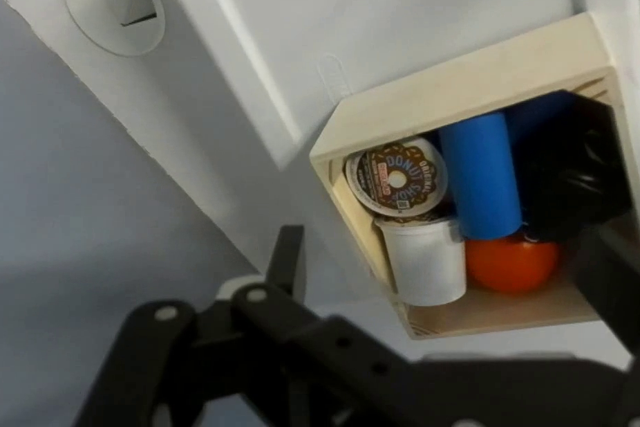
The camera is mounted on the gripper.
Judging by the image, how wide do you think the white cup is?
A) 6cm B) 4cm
B
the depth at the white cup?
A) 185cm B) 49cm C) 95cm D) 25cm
D
